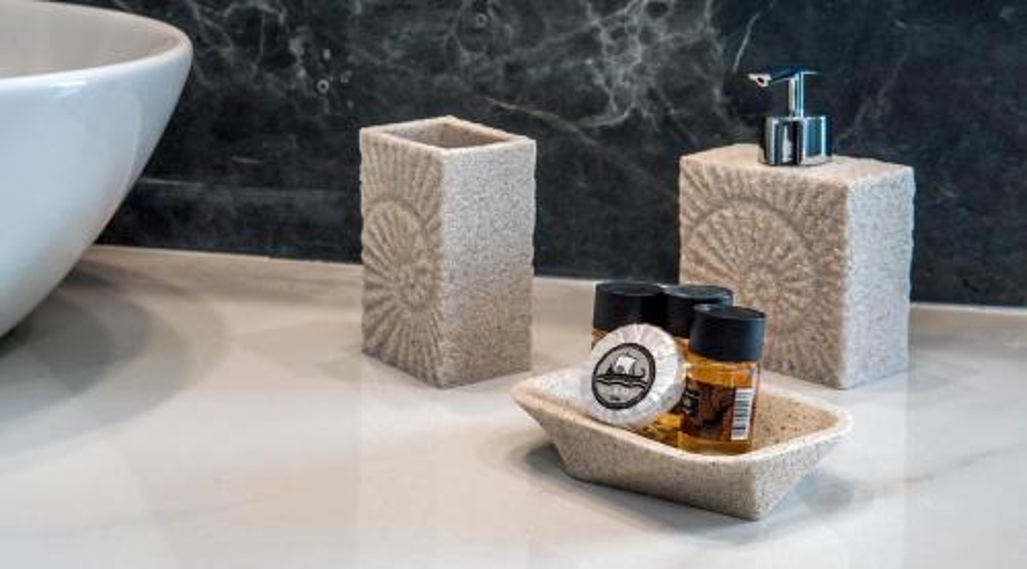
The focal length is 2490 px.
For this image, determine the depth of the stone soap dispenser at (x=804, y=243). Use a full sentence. The stone soap dispenser at (x=804, y=243) lies at roughly 42.0 inches from the camera.
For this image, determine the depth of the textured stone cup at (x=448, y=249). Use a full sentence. The textured stone cup at (x=448, y=249) lies at roughly 41.7 inches from the camera.
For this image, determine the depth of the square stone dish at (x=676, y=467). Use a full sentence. The square stone dish at (x=676, y=467) lies at roughly 36.7 inches from the camera.
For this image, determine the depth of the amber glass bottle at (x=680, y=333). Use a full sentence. The amber glass bottle at (x=680, y=333) lies at roughly 38.5 inches from the camera.
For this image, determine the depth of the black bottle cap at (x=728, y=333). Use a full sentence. The black bottle cap at (x=728, y=333) lies at roughly 37.1 inches from the camera.
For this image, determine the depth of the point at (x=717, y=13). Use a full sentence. The point at (x=717, y=13) lies at roughly 46.6 inches from the camera.
